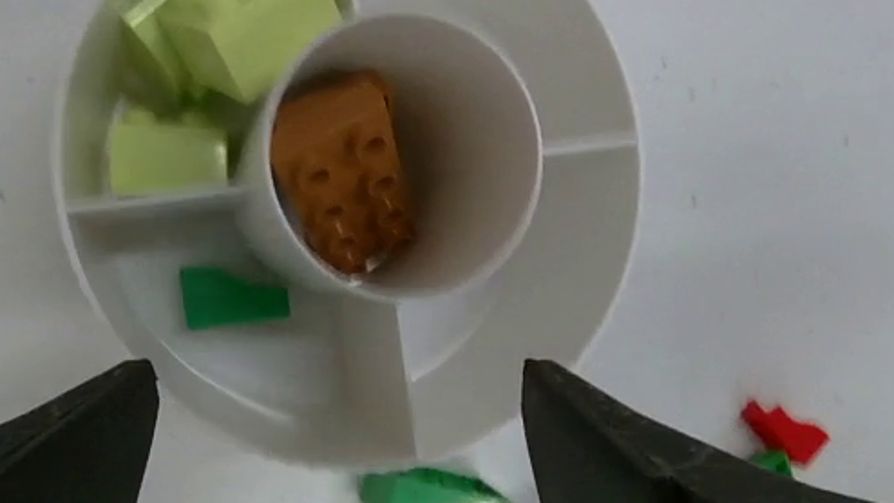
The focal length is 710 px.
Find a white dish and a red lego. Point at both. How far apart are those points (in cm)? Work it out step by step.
White dish: pixel (389, 377), depth ≈ 18.6 cm
Red lego: pixel (784, 433), depth ≈ 30.5 cm
Offset across the image ≈ 18.0 cm
Depth offset = 30.5 − 18.6 = 11.9 cm
Total distance = √(offset across the image² + depth offset²) = √(18.0² + 11.9²) = 21.6 cm
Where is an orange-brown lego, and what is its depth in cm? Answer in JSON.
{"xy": [333, 143], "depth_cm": 17.4}
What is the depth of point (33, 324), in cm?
24.2
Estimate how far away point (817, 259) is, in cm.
32.2
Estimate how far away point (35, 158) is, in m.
0.240
